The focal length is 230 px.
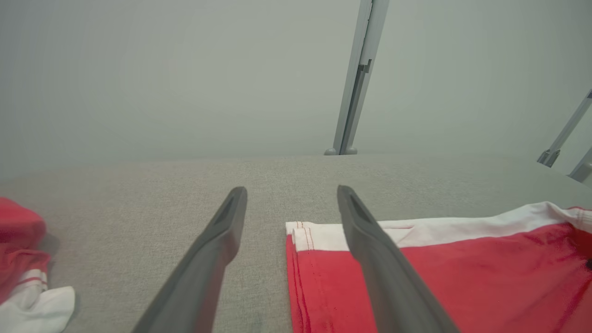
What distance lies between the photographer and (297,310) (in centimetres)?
17.0

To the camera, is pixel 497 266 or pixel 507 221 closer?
pixel 497 266

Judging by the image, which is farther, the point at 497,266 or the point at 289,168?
the point at 289,168

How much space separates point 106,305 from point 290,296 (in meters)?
0.140

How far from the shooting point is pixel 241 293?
0.591 feet

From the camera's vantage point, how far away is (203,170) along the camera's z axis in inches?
13.41

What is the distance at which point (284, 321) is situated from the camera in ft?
0.545

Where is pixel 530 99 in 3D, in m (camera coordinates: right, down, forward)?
(0.839, -0.281, 0.770)

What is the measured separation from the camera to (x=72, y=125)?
0.522m

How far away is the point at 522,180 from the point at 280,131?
1.778 feet

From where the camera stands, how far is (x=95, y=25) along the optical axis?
0.432 metres

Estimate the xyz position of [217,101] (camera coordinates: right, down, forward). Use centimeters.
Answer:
(-20.0, -19.4, 57.3)

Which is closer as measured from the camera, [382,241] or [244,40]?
[382,241]

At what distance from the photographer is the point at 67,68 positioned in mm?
460

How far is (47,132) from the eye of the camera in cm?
51.6

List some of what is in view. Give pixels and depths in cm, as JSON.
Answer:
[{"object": "garment", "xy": [469, 277], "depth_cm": 19.8}, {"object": "metal post", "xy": [356, 79], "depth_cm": 63.8}]

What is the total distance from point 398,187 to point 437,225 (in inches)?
3.59

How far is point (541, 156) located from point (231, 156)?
130.5cm
